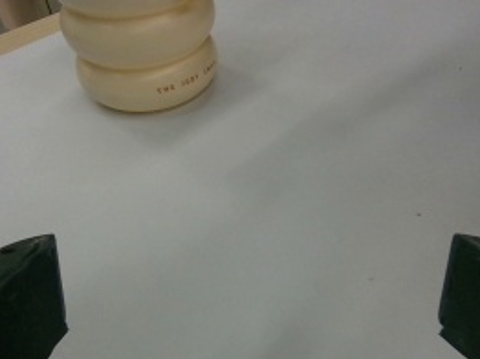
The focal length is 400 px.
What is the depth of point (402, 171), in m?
0.237
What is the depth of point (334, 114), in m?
0.274
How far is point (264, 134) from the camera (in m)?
0.264
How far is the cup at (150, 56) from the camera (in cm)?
26.7
